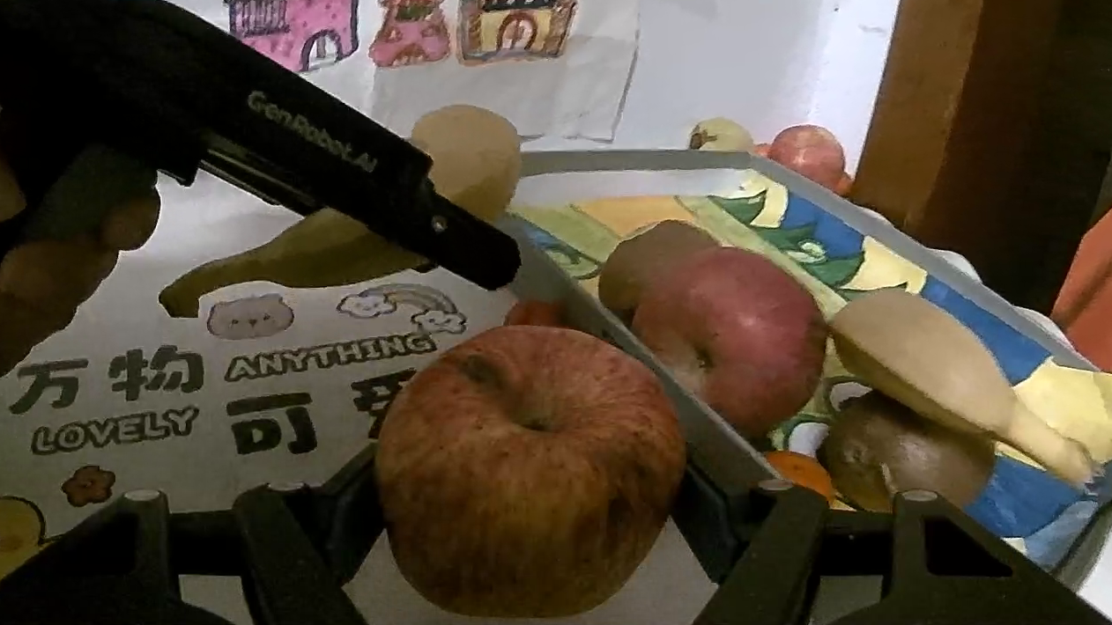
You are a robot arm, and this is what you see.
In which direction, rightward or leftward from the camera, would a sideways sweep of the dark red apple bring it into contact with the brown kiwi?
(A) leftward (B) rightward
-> B
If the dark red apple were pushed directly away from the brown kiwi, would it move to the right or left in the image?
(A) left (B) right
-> A
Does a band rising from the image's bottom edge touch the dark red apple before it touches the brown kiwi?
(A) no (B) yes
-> A
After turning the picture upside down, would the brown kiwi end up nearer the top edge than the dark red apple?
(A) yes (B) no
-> A
